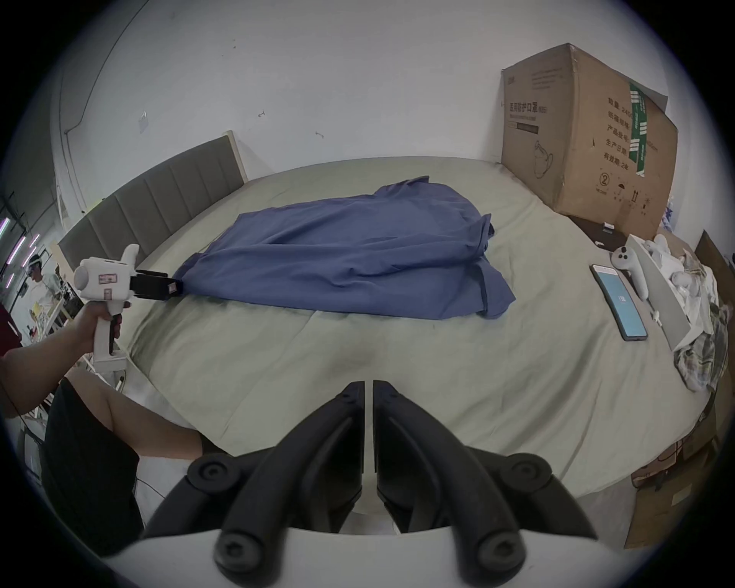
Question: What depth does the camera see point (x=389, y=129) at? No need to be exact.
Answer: Roughly 87 centimetres from the viewpoint.

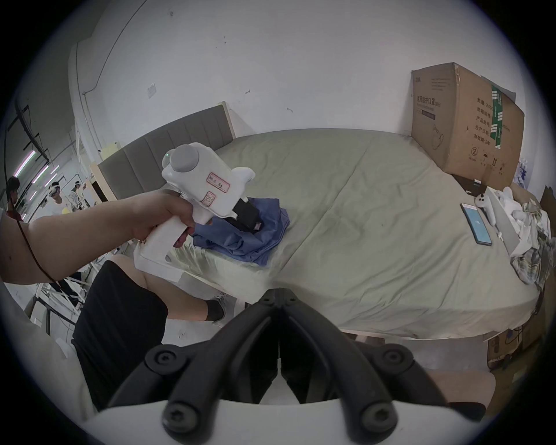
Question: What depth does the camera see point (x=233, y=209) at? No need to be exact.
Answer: Roughly 26 centimetres from the viewpoint.

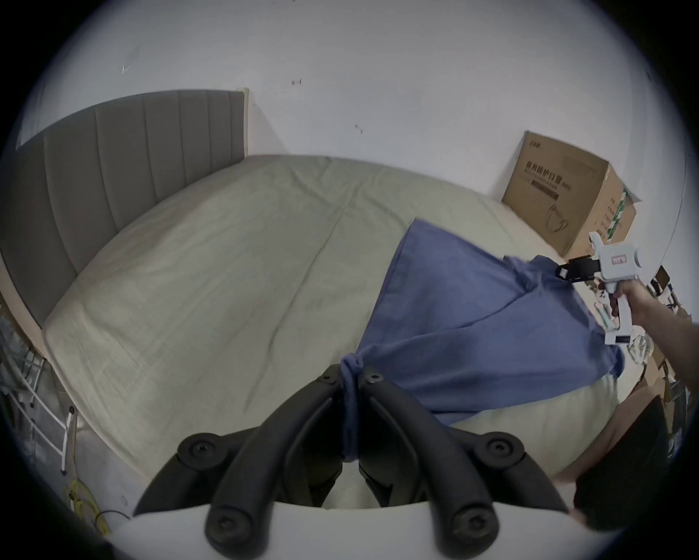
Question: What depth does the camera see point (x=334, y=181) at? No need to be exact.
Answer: Roughly 60 centimetres from the viewpoint.

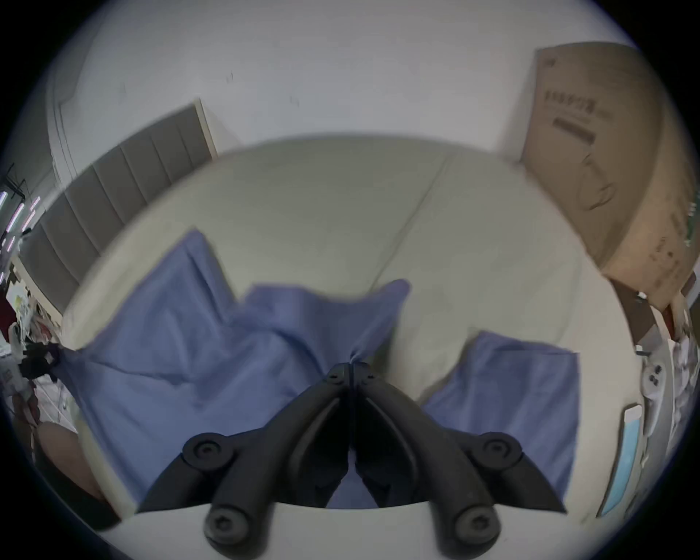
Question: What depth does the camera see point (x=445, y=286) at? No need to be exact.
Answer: Roughly 23 centimetres from the viewpoint.

